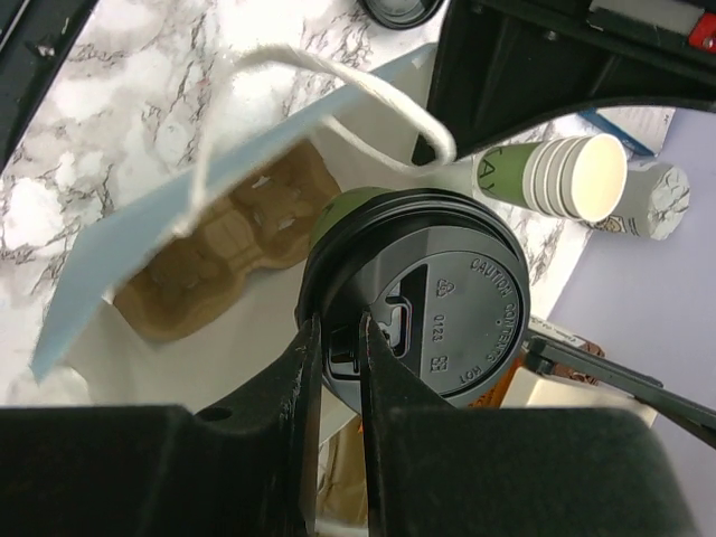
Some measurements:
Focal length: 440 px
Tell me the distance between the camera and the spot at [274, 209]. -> 40.0 cm
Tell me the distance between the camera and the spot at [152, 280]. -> 37.9 cm
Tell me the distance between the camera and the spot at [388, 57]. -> 47.0 cm
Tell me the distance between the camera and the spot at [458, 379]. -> 16.6 cm
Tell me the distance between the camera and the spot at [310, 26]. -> 42.1 cm
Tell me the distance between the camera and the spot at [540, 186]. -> 46.2 cm
